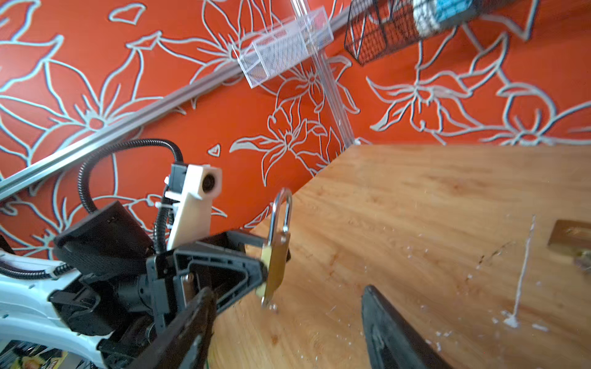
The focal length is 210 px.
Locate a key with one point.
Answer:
[267, 300]

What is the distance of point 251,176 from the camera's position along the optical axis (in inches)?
28.20

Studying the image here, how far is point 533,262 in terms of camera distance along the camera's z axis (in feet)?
0.875

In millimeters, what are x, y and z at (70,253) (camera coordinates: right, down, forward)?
(-211, 69, 201)

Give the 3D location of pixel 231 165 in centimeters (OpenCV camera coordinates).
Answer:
(-18.7, -3.7, 68.0)

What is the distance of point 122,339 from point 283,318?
23.3 cm

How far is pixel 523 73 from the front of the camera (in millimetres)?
398

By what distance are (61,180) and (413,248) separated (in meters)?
0.781

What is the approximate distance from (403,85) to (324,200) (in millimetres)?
381

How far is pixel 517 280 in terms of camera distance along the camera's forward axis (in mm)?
260

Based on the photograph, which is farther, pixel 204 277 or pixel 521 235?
pixel 521 235

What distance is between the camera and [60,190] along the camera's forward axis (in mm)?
497

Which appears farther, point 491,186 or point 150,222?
point 150,222

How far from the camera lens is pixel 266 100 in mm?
709

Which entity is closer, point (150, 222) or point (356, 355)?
point (356, 355)

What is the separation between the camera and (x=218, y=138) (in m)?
0.651

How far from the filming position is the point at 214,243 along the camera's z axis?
0.733ft

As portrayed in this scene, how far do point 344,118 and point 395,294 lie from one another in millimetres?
655
